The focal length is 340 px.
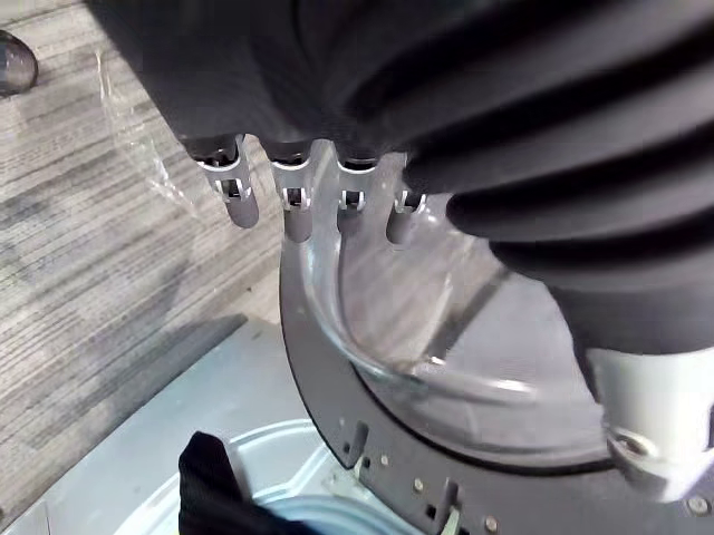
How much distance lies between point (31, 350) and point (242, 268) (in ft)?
0.992

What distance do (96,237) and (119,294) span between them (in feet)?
0.285

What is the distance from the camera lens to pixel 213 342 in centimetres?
61.2

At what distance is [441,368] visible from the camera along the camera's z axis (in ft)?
0.712

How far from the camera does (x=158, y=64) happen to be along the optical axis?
6.7 cm

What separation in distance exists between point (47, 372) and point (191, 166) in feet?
1.154

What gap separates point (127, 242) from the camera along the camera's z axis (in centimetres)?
49.2

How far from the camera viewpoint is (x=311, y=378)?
1.182ft

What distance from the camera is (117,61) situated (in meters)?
0.443

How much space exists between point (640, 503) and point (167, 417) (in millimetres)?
534

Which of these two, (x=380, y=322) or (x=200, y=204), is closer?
(x=380, y=322)

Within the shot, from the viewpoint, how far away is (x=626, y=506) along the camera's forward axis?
7.19 inches

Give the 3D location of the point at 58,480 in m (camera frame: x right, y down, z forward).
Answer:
(-0.425, 0.280, 0.460)

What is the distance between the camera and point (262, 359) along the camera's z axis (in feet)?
1.683

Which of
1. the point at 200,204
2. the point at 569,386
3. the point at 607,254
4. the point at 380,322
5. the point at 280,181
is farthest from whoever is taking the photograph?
the point at 200,204

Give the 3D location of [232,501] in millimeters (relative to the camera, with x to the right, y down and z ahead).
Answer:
(-131, 219, 332)

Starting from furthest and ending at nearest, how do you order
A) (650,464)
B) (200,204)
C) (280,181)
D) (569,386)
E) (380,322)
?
(200,204) > (380,322) > (569,386) > (280,181) > (650,464)

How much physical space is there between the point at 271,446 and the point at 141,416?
254 mm

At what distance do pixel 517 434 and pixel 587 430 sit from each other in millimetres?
41

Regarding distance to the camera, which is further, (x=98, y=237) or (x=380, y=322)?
(x=98, y=237)

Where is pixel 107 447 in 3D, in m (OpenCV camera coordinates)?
(-0.365, 0.239, 0.476)

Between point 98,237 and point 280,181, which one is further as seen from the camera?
point 98,237

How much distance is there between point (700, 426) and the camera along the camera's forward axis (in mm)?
87
